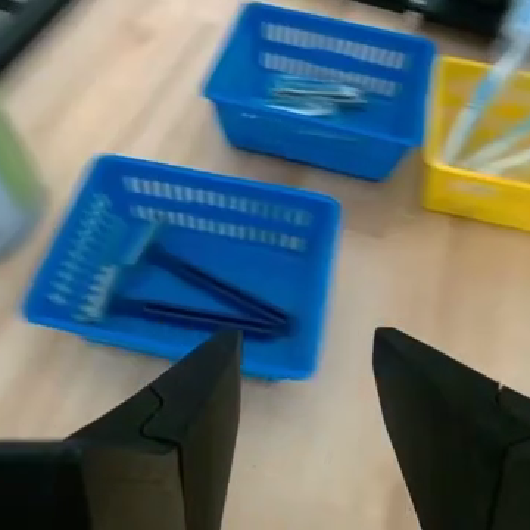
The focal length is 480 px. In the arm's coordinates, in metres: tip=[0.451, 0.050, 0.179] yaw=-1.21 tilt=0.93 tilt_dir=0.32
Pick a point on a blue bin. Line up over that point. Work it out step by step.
Blue bin: at (357, 142)
Going straight down, the gripper lands at: (268, 485)
Offset right in the picture ≈ 0.056 m
Offset up in the picture ≈ 0.205 m
Picture right, in the arm's axes = (cos(yaw), sin(yaw)) = (cos(-1.21), sin(-1.21)) = (0.353, -0.936)
Picture up, in the arm's axes = (-sin(yaw), cos(yaw)) = (0.936, 0.353)
Move = offset right × picture right + offset up × picture up = 0.056 × (0.353, -0.936) + 0.205 × (0.936, 0.353) = (0.212, 0.020) m
Goal = tip + move = (0.451, 0.050) + (0.212, 0.020) = (0.663, 0.070) m
Length of the move = √(0.212² + 0.020²) = 0.213 m
Lined up already (within 0.02 m)? 0.213 ≥ 0.02, so no
